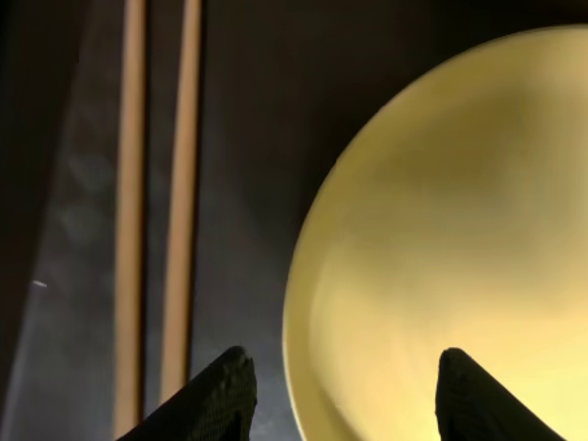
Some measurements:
jaws-to-chopsticks located at (x=182, y=192) translation (centimetres; positive means left and up and forward): 5.1, 1.7, 6.1
the plate located at (x=537, y=245) left or right of hand: right
